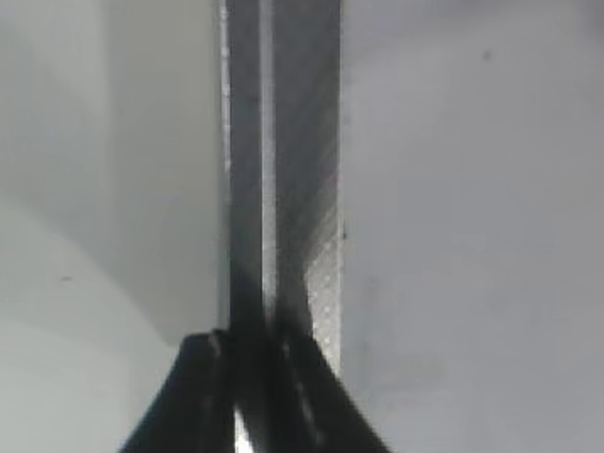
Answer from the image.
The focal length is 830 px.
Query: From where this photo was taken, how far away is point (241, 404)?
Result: I'd say 5.1 inches.
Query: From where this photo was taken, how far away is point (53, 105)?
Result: I'd say 4.4 inches.
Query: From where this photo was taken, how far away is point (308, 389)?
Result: I'd say 3.9 inches.
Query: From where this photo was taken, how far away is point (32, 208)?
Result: I'd say 4.6 inches.
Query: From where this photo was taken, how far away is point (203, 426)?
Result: I'd say 3.6 inches.
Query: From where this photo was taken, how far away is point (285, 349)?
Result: I'd say 4.4 inches.
